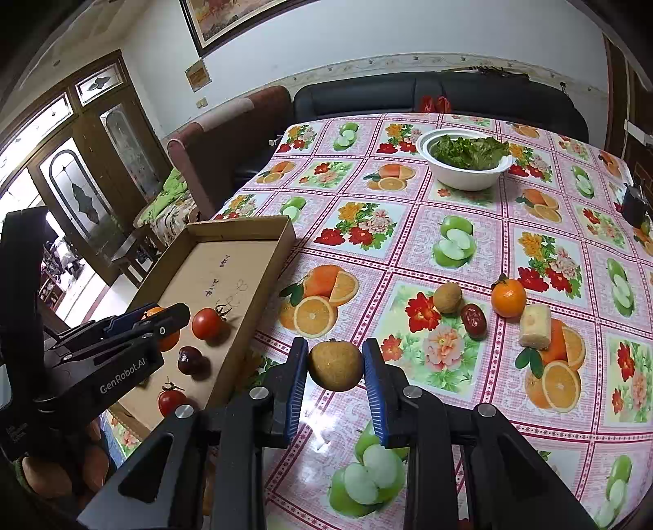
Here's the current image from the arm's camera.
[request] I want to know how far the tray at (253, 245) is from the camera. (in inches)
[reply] It's about 13.3 inches away.
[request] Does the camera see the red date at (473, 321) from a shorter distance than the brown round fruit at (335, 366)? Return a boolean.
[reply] false
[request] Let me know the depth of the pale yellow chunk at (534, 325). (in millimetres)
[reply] Around 152 millimetres.
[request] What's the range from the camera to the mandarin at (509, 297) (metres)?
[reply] It's about 0.174 metres away.
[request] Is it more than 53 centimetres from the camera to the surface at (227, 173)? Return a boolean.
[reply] true
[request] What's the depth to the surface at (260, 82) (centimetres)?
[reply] The camera is 149.7 centimetres from the surface at (260, 82).
